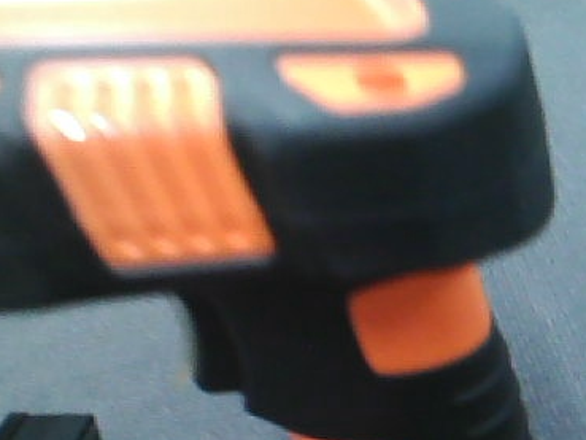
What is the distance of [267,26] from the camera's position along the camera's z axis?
0.119 metres

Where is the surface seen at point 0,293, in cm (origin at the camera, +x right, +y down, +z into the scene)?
(-4.0, 1.0, 11.2)

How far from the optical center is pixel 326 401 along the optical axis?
0.143 m

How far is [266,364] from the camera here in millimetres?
141

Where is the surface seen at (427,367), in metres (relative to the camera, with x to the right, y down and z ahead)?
(0.024, 0.027, 0.138)

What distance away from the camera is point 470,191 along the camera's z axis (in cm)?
11.0

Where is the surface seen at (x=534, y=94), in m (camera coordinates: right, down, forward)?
(0.036, -0.019, 0.115)

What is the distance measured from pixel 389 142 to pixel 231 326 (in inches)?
1.98

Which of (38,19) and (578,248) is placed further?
(578,248)

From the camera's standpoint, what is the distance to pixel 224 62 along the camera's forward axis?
113 mm

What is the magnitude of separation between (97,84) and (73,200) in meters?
0.016

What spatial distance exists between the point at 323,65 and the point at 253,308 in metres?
0.044

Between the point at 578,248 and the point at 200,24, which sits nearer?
the point at 200,24

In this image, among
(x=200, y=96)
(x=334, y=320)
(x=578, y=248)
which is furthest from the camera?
(x=578, y=248)

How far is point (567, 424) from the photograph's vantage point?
0.250 m

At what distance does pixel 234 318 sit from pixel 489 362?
4.9 cm

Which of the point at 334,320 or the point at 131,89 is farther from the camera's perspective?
the point at 334,320

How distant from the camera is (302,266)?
114mm

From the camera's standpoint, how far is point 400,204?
0.359 ft

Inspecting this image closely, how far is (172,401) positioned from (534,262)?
16.2 cm

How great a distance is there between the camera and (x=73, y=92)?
110 millimetres

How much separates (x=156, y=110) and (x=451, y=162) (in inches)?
1.59

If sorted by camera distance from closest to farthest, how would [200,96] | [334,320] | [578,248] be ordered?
[200,96] → [334,320] → [578,248]
